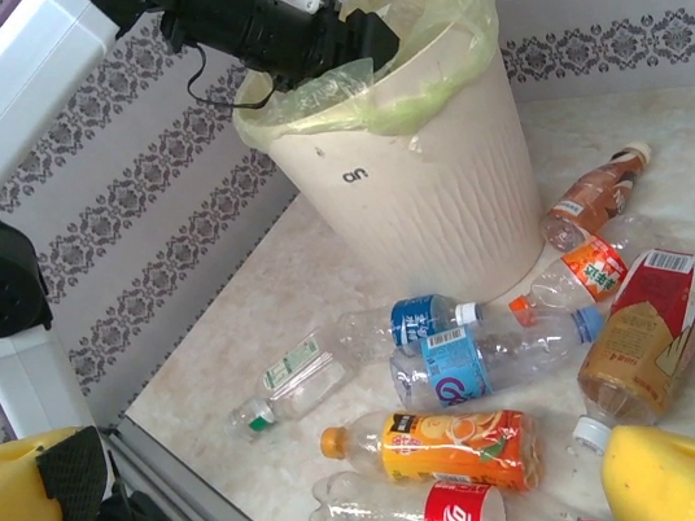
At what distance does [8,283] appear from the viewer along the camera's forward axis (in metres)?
0.362

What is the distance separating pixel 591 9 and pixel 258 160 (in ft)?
1.972

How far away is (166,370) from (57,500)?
774 millimetres

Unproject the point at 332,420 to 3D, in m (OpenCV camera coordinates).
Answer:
(-0.017, 0.181, 0.577)

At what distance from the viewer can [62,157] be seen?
0.740 meters

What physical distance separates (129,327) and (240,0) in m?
0.615

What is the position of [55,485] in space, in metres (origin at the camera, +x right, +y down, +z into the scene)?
(-0.046, 0.035, 0.080)

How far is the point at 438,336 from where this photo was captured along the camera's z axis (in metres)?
0.488

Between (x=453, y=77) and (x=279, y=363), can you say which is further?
(x=279, y=363)

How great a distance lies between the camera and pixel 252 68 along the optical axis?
42.9 cm

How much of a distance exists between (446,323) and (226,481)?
0.318 meters

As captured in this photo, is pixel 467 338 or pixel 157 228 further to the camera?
pixel 157 228

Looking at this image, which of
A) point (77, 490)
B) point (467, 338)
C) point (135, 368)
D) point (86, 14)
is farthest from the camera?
point (135, 368)

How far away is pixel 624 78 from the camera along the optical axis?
682 millimetres

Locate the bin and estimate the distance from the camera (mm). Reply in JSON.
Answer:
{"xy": [415, 201], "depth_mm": 463}

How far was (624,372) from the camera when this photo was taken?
38.7 centimetres

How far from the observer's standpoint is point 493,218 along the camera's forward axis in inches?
19.84

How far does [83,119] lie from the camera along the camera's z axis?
753 millimetres
